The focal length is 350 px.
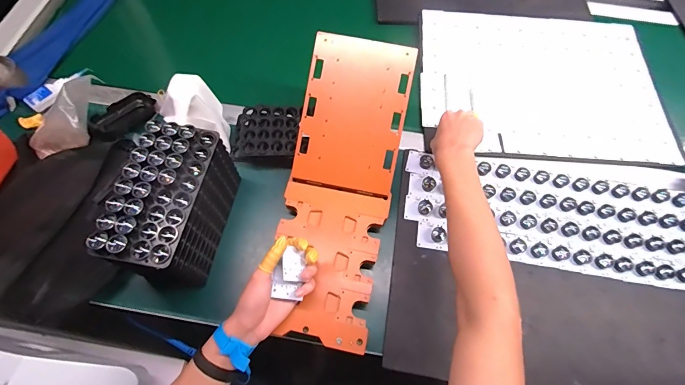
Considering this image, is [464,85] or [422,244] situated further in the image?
[464,85]

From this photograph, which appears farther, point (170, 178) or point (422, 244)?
point (422, 244)

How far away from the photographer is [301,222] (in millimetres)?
546

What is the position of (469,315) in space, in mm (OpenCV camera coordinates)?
(133, 129, 367)

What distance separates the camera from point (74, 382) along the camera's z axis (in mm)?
532

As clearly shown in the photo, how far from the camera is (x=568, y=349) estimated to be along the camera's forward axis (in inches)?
19.53

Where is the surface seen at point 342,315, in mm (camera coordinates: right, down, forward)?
(0, 173, 492)

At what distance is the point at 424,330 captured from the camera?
0.509m

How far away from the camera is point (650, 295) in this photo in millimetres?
537

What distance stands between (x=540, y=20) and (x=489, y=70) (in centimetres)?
19.0

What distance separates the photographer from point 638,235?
22.31 inches

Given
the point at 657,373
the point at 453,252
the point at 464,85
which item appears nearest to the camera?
the point at 453,252

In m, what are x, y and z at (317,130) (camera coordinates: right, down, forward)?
(-0.039, -0.098, 0.555)

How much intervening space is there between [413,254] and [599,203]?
0.334 meters

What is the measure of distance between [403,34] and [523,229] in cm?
47.6

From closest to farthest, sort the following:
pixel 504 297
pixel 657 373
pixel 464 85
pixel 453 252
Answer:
pixel 504 297 < pixel 453 252 < pixel 657 373 < pixel 464 85

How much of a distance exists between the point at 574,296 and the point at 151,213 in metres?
0.615

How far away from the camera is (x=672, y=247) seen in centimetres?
55.9

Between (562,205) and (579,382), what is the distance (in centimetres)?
26.8

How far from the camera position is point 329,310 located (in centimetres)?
49.5

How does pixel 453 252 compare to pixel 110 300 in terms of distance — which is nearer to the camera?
pixel 453 252

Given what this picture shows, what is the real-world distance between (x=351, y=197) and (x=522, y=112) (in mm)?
403

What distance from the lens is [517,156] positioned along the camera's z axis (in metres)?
0.634
